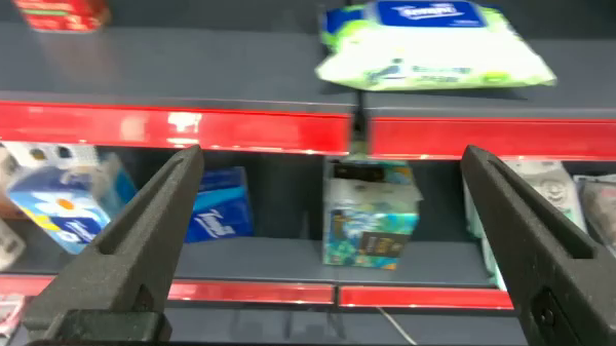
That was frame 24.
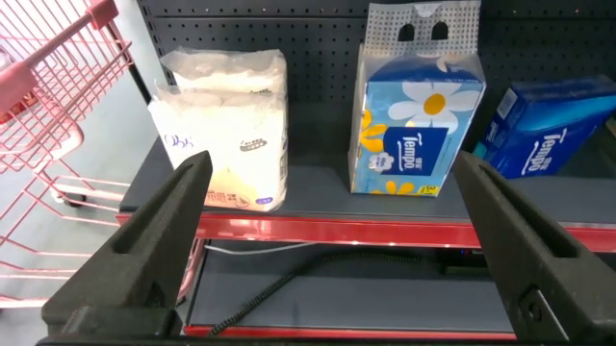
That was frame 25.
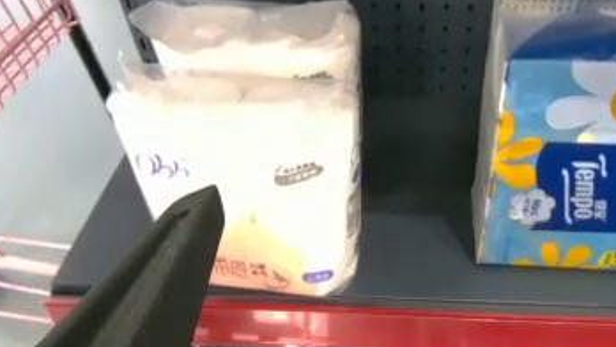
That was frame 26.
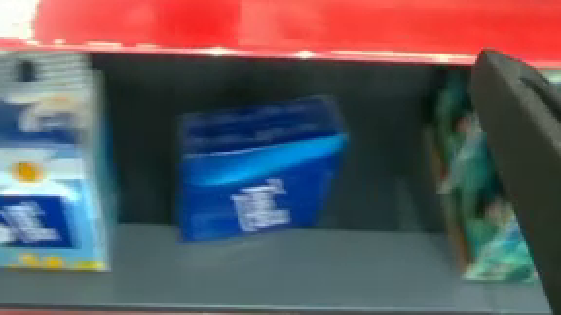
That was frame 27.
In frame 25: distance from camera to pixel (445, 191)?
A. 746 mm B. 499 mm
B
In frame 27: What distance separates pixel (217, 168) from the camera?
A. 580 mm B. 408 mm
A
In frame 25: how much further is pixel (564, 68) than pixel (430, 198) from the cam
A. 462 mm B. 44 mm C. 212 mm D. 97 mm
D
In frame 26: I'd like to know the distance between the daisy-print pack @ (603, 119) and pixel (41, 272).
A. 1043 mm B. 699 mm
A
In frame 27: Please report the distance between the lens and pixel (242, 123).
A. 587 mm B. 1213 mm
A
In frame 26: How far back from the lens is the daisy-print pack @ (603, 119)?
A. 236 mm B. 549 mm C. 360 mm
C
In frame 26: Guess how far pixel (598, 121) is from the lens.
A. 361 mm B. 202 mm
A
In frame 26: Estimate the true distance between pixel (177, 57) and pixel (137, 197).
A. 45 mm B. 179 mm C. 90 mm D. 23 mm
B
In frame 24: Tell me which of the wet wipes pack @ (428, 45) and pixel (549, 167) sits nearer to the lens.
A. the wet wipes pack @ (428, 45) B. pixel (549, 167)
A
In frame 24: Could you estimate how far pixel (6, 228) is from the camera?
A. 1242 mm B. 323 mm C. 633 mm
C
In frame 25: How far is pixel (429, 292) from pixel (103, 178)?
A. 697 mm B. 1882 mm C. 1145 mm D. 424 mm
C
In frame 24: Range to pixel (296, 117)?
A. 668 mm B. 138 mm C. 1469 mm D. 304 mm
D
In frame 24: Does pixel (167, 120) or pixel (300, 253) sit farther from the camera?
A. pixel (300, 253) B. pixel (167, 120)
A
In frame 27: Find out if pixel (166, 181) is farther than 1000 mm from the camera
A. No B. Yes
A
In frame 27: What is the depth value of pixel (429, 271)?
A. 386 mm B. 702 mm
B
